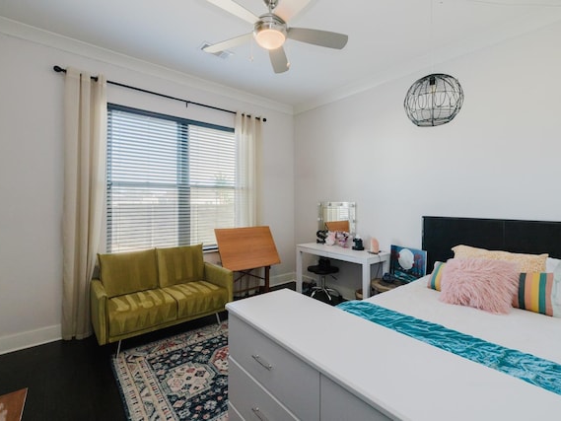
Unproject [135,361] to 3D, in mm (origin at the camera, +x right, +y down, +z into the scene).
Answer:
(-1181, 1233, 2229)

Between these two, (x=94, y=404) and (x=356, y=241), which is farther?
(x=356, y=241)

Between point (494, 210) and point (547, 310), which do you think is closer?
point (547, 310)

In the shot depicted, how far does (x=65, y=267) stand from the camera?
8.35ft

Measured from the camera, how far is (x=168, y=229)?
325 centimetres

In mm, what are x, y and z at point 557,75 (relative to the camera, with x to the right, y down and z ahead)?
(2168, -1056, 2070)

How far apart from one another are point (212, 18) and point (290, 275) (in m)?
3.49

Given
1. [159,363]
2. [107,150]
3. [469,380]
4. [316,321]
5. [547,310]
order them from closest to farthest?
[469,380], [316,321], [547,310], [159,363], [107,150]

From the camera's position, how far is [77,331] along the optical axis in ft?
8.53

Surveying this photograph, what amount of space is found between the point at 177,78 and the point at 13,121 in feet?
5.30

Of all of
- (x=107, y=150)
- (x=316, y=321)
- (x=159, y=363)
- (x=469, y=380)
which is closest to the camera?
(x=469, y=380)

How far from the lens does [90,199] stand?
8.77 feet

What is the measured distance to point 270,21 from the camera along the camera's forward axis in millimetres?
1571

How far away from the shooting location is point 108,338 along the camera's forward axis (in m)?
2.22

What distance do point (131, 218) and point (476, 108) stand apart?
3.67 meters

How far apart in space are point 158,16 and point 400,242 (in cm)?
320

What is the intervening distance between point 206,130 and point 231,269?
1.82 m

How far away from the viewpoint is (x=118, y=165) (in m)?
2.94

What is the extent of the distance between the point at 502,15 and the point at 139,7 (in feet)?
9.49

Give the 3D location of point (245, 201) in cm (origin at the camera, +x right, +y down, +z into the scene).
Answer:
(-48, -13, 383)

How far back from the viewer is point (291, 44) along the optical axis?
8.61 feet

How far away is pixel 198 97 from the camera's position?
136 inches

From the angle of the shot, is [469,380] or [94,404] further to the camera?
[94,404]
